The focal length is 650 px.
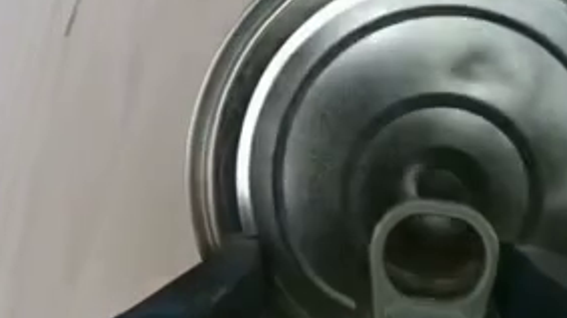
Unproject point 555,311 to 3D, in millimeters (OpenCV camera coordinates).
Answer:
(36, 20, 84)

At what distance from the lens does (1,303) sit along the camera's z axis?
14.2cm

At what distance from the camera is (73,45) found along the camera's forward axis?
137 mm

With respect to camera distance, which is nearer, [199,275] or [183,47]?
[199,275]

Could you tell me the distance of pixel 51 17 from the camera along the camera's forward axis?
0.14 meters

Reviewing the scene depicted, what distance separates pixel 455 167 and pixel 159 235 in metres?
0.06

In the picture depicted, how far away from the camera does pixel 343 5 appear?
0.415ft

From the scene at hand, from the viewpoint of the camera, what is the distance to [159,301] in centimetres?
8.2

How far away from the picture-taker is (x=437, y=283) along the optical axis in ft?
0.38

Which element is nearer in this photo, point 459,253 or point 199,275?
point 199,275

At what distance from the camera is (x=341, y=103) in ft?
0.41

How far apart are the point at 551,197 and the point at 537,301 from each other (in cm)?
3.7

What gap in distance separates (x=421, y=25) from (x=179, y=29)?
0.05 m

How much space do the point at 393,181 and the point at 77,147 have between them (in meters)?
0.07

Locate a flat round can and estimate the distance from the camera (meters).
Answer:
(453, 157), 0.122 meters

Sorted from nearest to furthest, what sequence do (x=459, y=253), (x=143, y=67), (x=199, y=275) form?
1. (x=199, y=275)
2. (x=459, y=253)
3. (x=143, y=67)

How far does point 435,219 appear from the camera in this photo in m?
0.12

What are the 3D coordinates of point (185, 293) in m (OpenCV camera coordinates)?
(-0.013, 0.017, 0.085)
